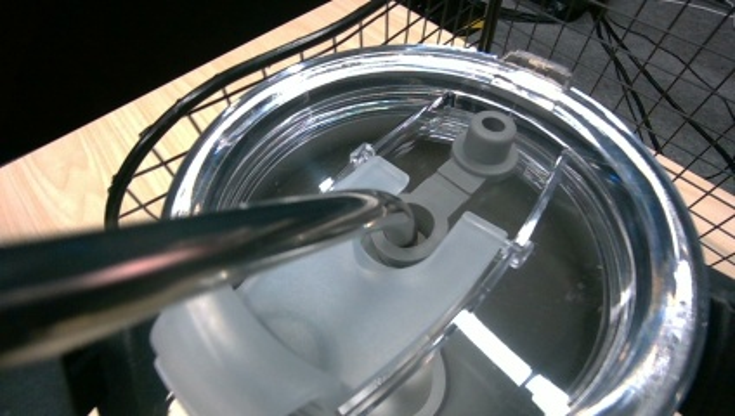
Out of the spot at [70, 148] and the spot at [706, 59], the one further from the camera is the spot at [706, 59].
Seen from the camera, the spot at [92, 123] lies at a depth of 33.7cm.
The distance between the lens and the spot at [715, 227] is 24.4cm.
Between the spot at [117, 148] and the spot at [663, 26], the one more in the foreground is the spot at [117, 148].
Along the camera's viewing axis, the spot at [697, 184] is 26.8cm out.
